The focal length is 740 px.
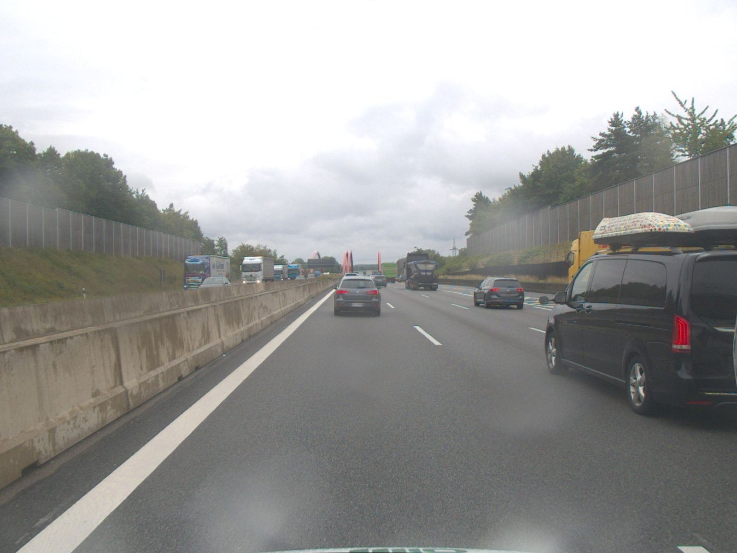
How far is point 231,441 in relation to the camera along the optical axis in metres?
6.80

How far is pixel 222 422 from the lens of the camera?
7.66 m

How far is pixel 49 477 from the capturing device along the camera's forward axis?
18.7ft

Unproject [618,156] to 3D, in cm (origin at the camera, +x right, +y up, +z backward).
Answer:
(2666, 1212, -7906)

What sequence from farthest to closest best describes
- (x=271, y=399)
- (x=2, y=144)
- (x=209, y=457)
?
(x=2, y=144) → (x=271, y=399) → (x=209, y=457)

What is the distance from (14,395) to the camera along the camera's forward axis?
217 inches

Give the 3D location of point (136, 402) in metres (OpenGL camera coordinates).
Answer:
(-2.56, -1.33, -8.21)

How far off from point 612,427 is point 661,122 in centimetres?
6589

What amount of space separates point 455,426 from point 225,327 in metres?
7.72

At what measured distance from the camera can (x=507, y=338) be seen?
18434 mm

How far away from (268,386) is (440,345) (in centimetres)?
695

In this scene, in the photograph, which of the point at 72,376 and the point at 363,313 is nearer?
the point at 72,376

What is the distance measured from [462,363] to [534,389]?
10.1 feet

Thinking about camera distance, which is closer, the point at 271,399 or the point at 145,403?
the point at 145,403

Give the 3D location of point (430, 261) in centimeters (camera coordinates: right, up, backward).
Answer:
(614, 138, -7349)

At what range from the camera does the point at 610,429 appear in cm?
747

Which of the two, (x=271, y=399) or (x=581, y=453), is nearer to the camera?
(x=581, y=453)

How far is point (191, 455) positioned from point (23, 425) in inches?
53.1

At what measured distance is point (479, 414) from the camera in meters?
8.29

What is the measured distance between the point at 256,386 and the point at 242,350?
4.95 metres

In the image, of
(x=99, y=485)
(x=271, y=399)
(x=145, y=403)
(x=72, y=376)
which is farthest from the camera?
(x=271, y=399)

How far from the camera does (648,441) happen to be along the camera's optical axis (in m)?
7.04

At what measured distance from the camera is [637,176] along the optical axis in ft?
246
